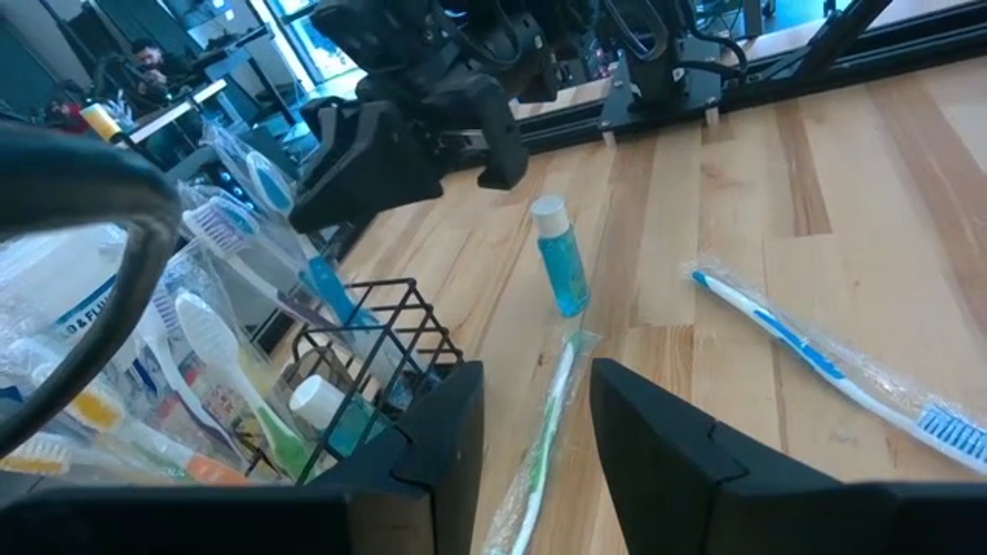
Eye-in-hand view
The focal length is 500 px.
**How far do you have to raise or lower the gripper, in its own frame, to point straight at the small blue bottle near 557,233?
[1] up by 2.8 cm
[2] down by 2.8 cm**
[2] down by 2.8 cm

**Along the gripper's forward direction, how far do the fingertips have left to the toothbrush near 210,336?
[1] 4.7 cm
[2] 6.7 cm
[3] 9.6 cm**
[2] 6.7 cm

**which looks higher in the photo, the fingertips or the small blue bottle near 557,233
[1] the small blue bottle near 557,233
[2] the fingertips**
[1] the small blue bottle near 557,233

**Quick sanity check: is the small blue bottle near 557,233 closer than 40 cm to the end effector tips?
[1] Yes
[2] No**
[1] Yes

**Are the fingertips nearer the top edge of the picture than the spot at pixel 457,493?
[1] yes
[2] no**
[1] yes

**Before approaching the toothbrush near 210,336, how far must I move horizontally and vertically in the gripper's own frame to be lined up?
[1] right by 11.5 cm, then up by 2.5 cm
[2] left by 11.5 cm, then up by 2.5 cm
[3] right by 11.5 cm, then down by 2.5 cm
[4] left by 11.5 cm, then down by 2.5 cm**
[4] left by 11.5 cm, then down by 2.5 cm

